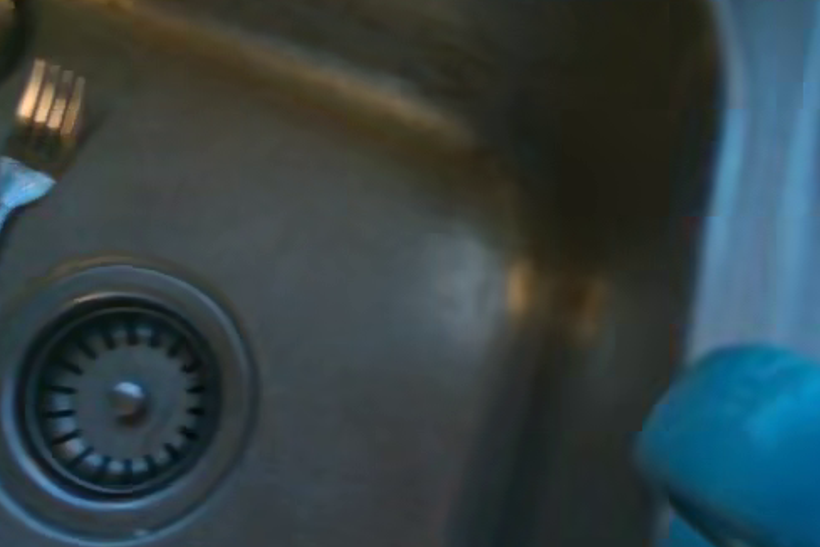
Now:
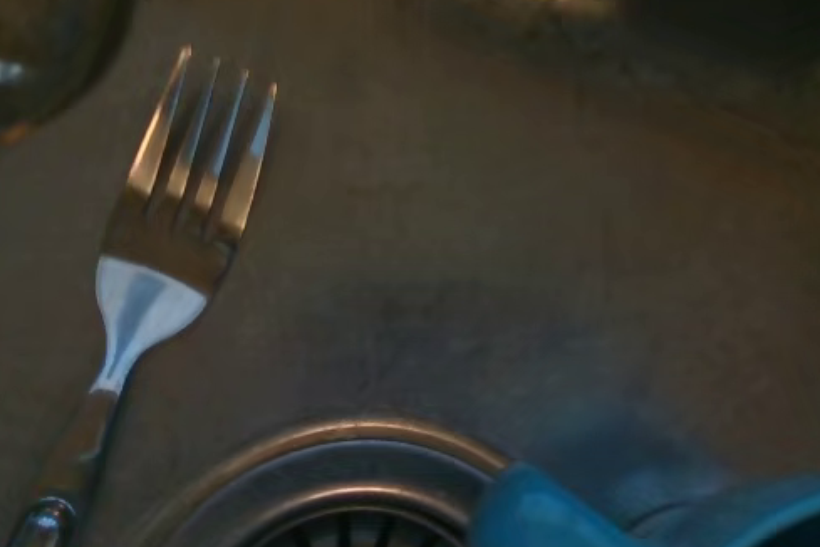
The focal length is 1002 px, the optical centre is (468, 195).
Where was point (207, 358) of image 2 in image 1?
[48, 213]
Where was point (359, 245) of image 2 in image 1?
[133, 160]
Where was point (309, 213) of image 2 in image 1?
[108, 143]
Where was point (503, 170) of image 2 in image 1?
[214, 125]
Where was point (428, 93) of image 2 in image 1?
[176, 84]
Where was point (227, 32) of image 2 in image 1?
[72, 51]
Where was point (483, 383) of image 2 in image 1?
[194, 233]
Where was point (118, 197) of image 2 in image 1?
[11, 130]
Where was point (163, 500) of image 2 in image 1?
[21, 284]
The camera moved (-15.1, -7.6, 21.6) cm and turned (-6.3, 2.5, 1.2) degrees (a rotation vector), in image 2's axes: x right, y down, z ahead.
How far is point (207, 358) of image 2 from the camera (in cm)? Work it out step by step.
In image 1: (48, 213)
Lens distortion: small
Without the rotation = (48, 213) rotated by (6.3, -2.5, -1.2) degrees = (-7, 111)
Parallax in y = 111 − 358 = -247 px
Pixels from centre = 111 − 195 = -84 px
Depth = (focal length × move down − pixels from centre × move ahead) / parallax = (1002 × (-7.6) − (-84) × 21.6) / (-247) = (-7615.2 − (-1814.4)) / (-247) = -5800.8 / (-247) = 23.5 cm
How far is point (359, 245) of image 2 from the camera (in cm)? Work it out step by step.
In image 1: (133, 160)
Lens distortion: small
Without the rotation = (133, 160) rotated by (6.3, -2.5, -1.2) degrees = (78, 55)
Parallax in x = 78 − 359 = -281 px
Pixels from centre = 78 − 468 = -390 px
Depth = (focal length × move right − pixels from centre × move ahead) / parallax = (1002 × (-15.1) − (-390) × 21.6) / (-281) = (-15130.2 − (-8424)) / (-281) = -6706.2 / (-281) = 23.9 cm
